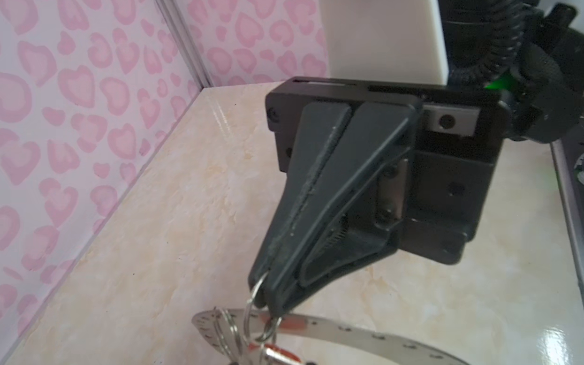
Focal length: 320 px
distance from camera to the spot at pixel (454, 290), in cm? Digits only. 36.3
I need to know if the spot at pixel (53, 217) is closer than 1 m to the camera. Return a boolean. True
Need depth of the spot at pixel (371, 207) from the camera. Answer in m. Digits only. 0.134
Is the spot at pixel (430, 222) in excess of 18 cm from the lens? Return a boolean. False
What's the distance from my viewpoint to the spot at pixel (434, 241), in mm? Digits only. 144
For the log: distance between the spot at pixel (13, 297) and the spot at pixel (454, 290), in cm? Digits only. 65.1
